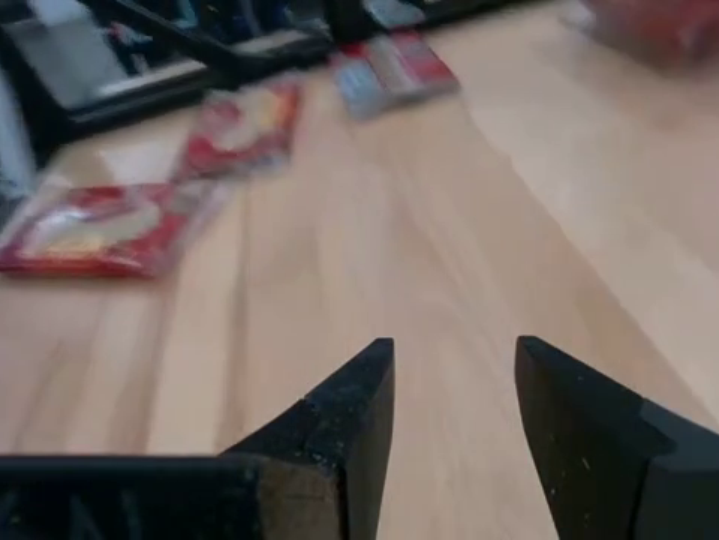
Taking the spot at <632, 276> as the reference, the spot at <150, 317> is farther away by 8cm.
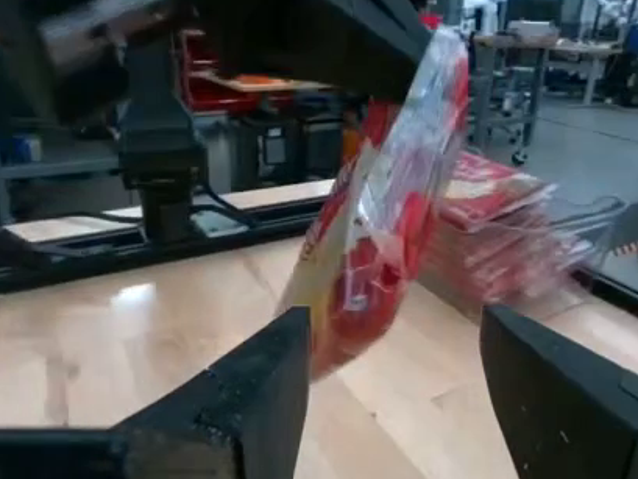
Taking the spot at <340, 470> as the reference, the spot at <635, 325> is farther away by 15cm.
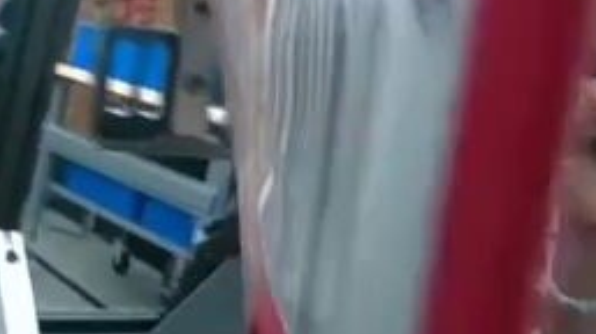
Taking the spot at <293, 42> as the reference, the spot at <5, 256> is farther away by 42cm.
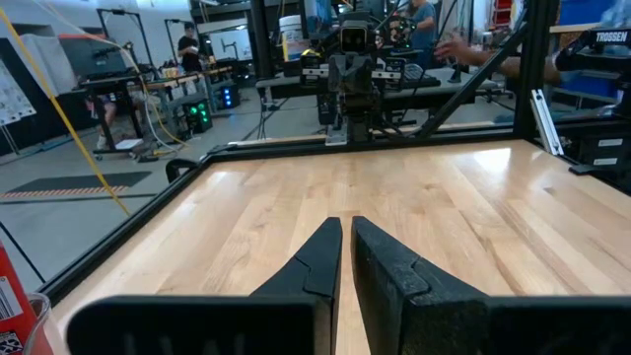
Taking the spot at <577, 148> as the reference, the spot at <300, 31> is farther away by 39cm.
